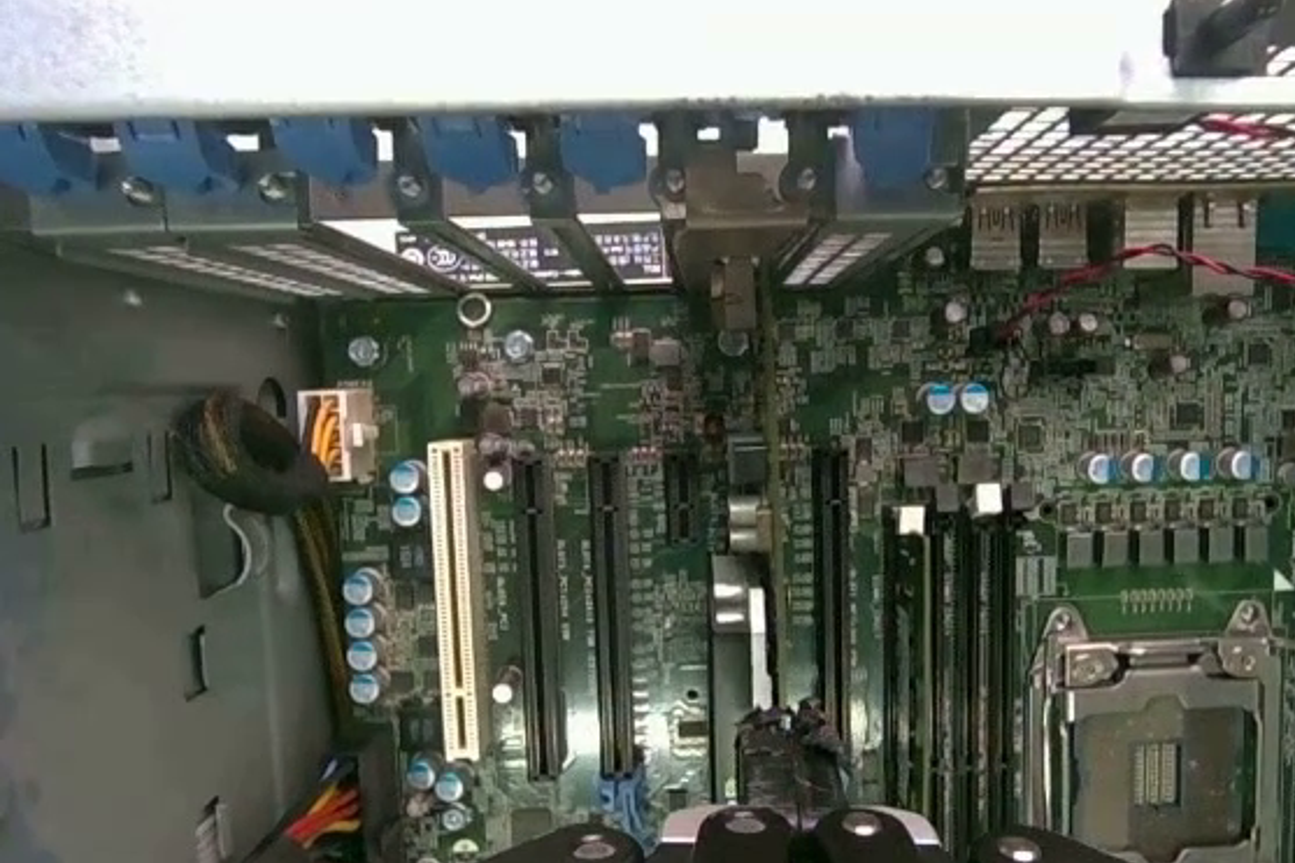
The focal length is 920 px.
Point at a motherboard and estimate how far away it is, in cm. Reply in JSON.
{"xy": [1026, 552], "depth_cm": 26.1}
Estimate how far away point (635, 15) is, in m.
0.100
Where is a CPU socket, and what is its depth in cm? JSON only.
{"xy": [1154, 733], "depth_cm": 26.6}
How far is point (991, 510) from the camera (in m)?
0.240
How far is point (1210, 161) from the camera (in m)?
0.201
